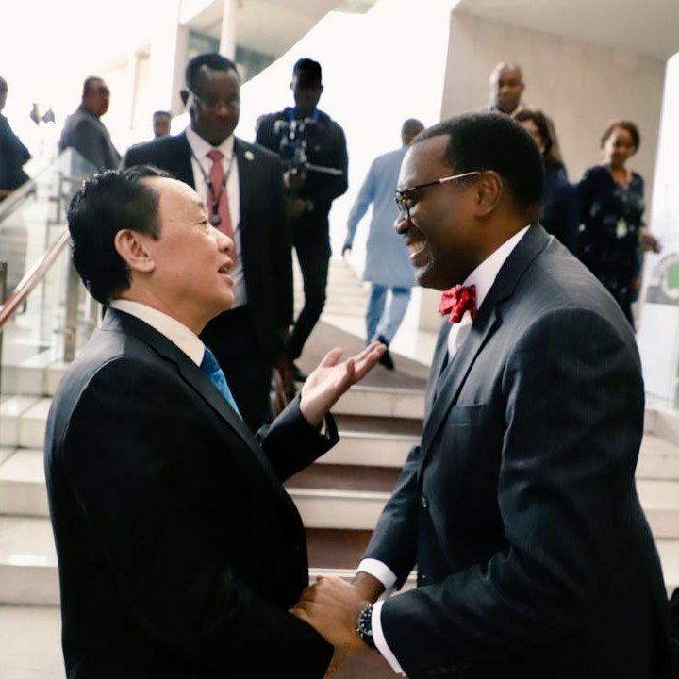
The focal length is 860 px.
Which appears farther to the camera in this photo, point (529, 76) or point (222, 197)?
point (529, 76)

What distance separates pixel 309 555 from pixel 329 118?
244 cm

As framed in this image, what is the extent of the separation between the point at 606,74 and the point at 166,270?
9042 mm

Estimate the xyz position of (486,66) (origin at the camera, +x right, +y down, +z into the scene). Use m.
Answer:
(1.54, -2.86, 8.96)

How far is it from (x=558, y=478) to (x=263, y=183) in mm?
2223

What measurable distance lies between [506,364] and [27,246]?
14.4ft

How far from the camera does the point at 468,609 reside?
1248 mm

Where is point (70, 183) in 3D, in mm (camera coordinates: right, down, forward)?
(-1869, -1084, 5938)

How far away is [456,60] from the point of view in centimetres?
881

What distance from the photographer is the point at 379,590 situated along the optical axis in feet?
5.62

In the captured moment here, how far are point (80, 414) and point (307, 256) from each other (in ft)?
11.9

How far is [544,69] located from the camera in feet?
30.1

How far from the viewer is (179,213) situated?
1.49 m

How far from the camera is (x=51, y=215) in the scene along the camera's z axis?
18.4 ft

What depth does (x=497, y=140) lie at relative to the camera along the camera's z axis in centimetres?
141

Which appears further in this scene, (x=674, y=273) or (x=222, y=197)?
(x=674, y=273)

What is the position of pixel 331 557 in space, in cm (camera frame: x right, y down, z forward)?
(-3, 93, 363)

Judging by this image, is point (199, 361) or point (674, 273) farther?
point (674, 273)

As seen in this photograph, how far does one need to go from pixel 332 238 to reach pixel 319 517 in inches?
394

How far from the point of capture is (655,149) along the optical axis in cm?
949

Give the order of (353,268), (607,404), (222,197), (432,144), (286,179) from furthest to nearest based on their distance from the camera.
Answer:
1. (353,268)
2. (286,179)
3. (222,197)
4. (432,144)
5. (607,404)

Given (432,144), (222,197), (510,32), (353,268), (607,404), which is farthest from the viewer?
(353,268)

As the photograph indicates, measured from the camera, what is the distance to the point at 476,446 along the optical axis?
4.31ft
